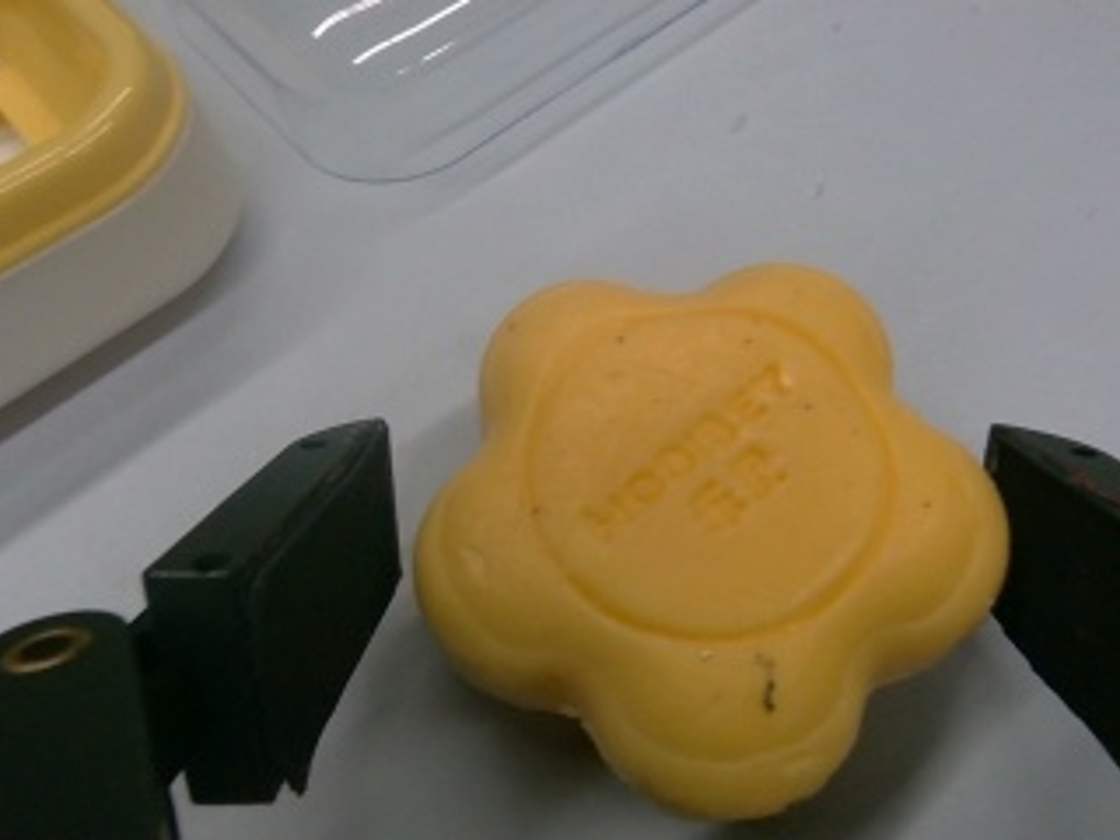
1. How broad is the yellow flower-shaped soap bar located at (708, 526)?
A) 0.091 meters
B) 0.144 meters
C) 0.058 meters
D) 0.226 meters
C
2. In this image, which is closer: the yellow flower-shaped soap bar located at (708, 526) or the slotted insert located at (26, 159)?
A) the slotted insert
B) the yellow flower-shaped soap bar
B
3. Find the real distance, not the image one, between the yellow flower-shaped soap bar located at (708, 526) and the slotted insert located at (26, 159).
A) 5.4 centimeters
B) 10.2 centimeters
B
